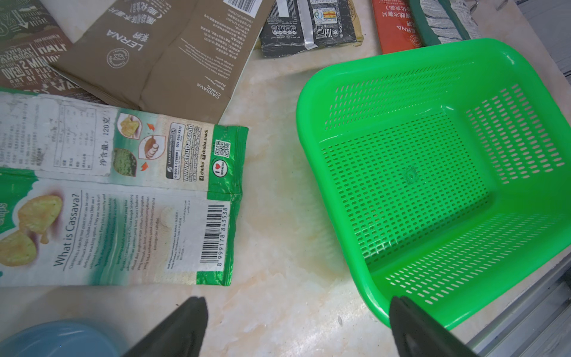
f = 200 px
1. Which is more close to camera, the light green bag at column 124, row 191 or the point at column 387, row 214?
light green bag at column 124, row 191
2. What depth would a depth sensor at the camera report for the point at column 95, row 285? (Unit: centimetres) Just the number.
20.0
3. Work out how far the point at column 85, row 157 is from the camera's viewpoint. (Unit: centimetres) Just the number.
20.4
